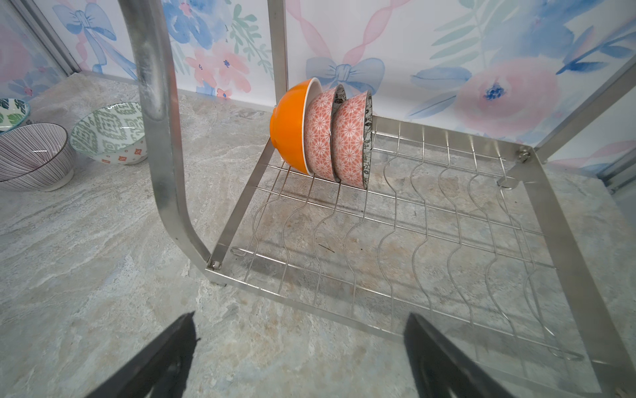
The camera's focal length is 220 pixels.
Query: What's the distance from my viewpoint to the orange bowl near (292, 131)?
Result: 10.2 inches.
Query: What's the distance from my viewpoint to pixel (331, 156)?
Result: 10.1 inches.
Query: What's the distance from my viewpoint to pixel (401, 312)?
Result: 10.2 inches.
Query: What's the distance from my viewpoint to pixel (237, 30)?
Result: 16.2 inches.
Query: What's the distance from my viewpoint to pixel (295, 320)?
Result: 10.0 inches.
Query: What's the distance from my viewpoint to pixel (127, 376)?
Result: 2.6 inches.
